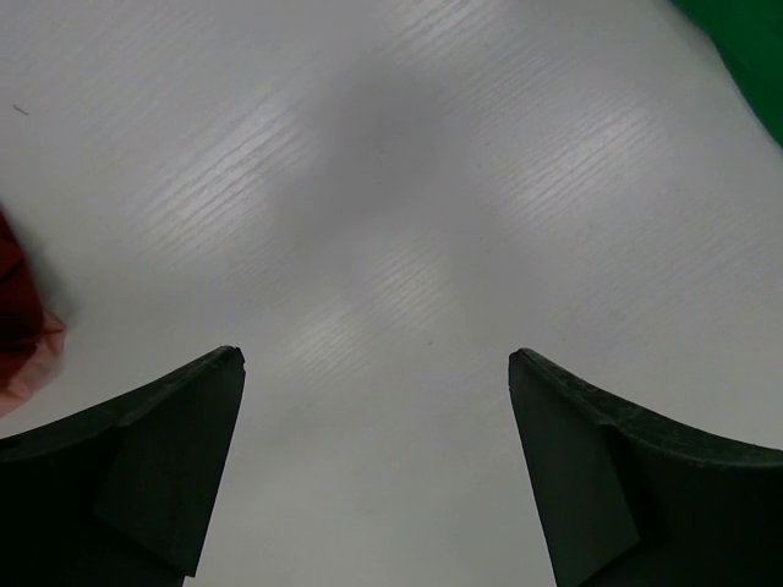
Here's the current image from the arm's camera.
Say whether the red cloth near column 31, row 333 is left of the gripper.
yes
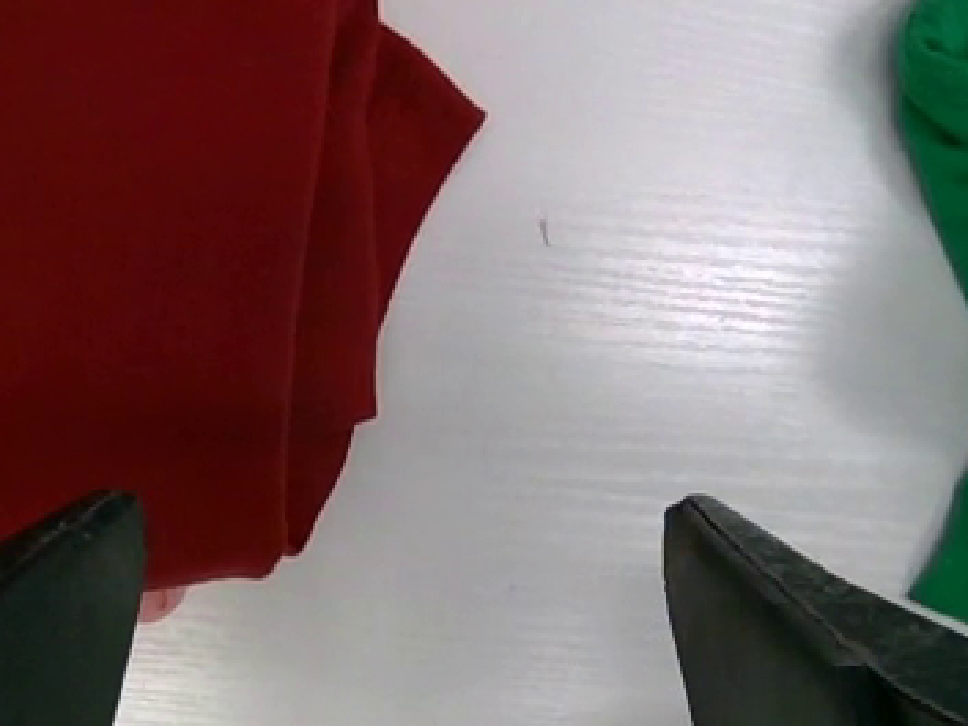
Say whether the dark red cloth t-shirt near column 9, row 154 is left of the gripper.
yes
